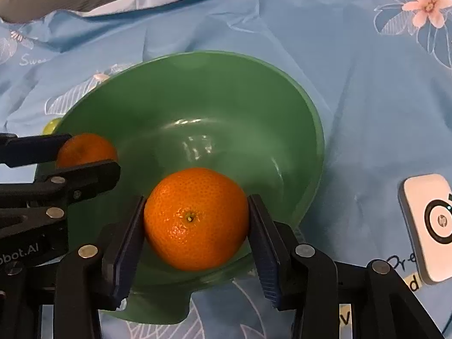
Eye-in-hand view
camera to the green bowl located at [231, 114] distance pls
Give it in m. About 0.258 m
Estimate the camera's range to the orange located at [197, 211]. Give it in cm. About 9.5 cm
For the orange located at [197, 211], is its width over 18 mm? Yes
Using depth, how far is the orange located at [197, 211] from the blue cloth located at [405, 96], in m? About 0.318 m
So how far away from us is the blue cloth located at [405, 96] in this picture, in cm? About 25.7 cm
